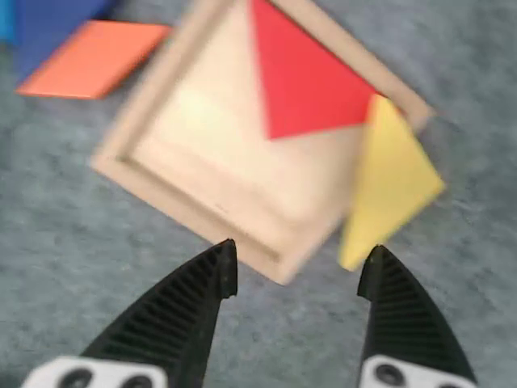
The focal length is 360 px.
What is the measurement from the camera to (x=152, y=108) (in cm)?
18.0

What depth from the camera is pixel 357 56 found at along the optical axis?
0.176m

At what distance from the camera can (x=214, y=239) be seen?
20.3cm

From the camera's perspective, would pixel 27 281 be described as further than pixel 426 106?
Yes

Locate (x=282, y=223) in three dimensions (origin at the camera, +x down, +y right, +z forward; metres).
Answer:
(0.016, 0.009, 0.206)

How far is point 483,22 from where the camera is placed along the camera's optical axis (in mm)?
180

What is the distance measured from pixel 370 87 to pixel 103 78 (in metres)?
0.127

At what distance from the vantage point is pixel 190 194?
198 mm

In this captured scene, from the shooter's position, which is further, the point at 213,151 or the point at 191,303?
the point at 213,151

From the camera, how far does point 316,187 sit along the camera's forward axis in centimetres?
20.1

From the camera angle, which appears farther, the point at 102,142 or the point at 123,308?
the point at 123,308

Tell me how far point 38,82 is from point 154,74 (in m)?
0.053

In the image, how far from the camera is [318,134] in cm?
19.2

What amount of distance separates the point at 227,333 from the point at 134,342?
15.3 cm

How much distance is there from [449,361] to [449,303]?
170mm

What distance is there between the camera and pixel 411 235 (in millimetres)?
212

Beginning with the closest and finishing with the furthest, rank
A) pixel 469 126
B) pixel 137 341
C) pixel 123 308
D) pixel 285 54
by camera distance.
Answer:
pixel 137 341 → pixel 285 54 → pixel 469 126 → pixel 123 308

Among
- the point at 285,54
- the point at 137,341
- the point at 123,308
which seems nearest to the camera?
the point at 137,341

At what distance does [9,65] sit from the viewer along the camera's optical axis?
0.176 m

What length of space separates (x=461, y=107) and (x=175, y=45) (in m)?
0.147

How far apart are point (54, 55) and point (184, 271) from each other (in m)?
0.127

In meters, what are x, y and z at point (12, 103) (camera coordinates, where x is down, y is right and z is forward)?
(-0.045, -0.126, 0.181)

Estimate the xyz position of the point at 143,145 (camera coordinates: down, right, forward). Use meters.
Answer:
(-0.025, -0.064, 0.188)
